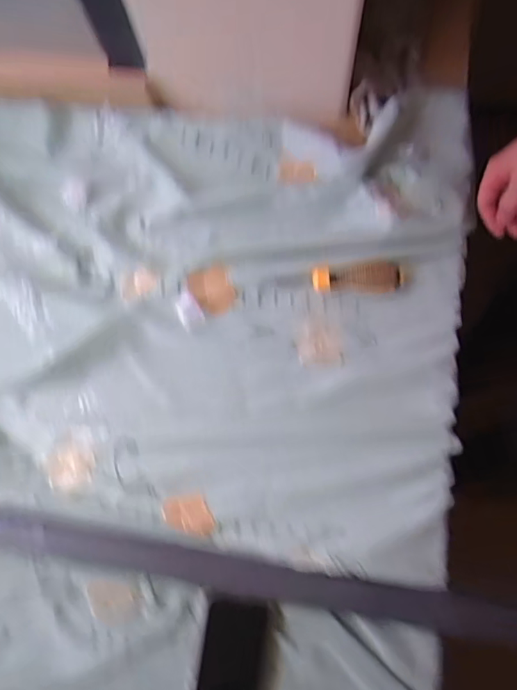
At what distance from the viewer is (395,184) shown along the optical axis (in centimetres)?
65.0

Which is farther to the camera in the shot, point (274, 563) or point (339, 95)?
point (339, 95)

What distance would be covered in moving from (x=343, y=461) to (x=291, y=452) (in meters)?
0.06

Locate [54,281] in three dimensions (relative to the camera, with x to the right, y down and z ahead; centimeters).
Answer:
(-25.7, -8.0, 67.0)

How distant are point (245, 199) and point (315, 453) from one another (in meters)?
0.32

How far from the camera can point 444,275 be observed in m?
0.65

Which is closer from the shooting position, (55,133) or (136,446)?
(136,446)

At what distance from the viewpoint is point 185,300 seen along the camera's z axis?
648 millimetres

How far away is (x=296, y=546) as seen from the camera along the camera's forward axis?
0.59 metres

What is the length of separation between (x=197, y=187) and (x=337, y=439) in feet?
1.17

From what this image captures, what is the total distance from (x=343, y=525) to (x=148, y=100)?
1.908 ft

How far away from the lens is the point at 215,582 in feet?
1.93

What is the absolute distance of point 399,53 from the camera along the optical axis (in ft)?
2.33

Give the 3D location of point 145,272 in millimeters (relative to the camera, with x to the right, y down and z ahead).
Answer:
(-141, -91, 665)

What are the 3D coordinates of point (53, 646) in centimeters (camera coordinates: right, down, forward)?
(-22.8, 33.5, 59.2)

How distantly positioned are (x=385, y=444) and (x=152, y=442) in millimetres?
273

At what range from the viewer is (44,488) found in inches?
24.55

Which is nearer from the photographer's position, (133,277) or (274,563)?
(274,563)

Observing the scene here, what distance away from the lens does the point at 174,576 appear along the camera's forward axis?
0.59m

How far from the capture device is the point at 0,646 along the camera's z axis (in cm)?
59.7

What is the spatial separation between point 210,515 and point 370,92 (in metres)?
0.55
